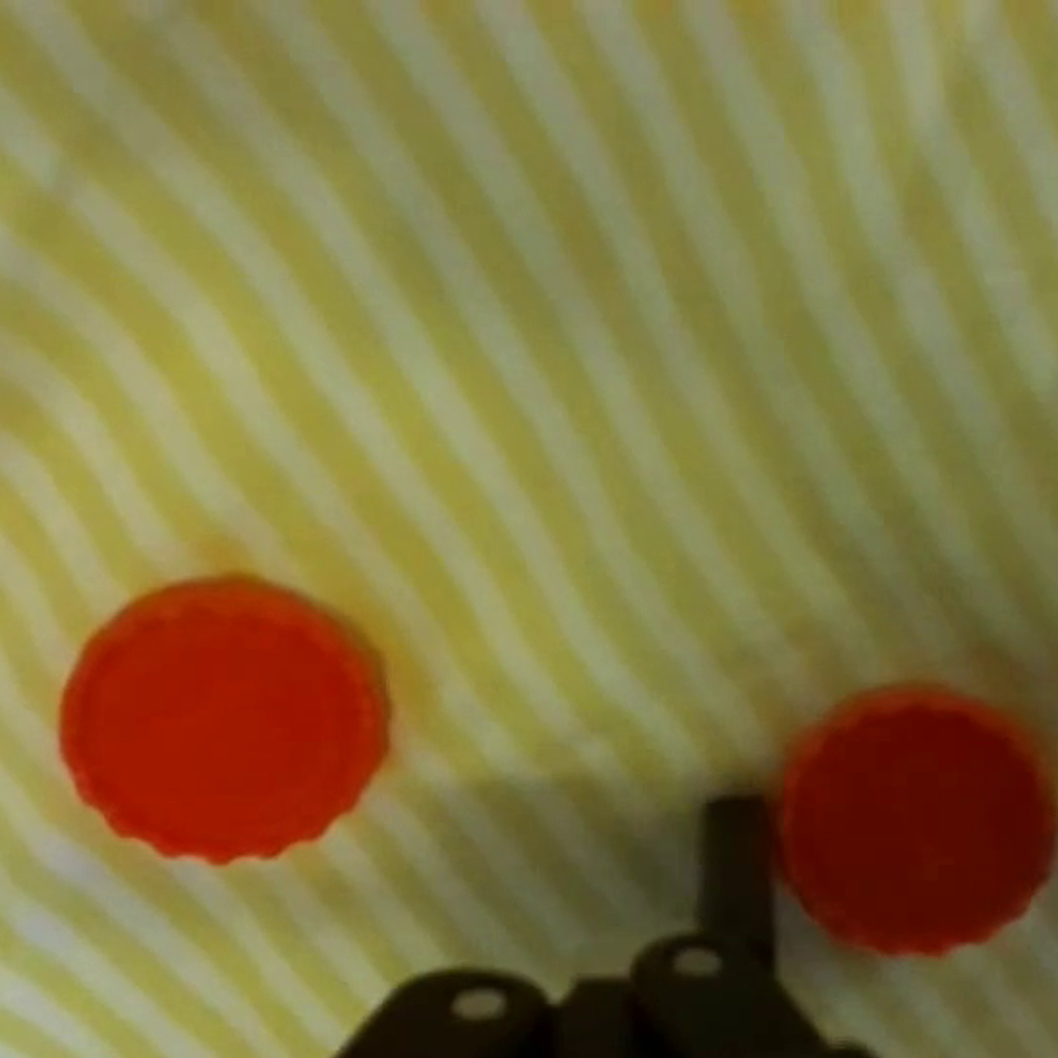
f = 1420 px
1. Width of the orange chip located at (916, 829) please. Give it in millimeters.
It measures about 32 millimeters.
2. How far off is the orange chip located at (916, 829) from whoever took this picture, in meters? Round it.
0.16 meters or so.
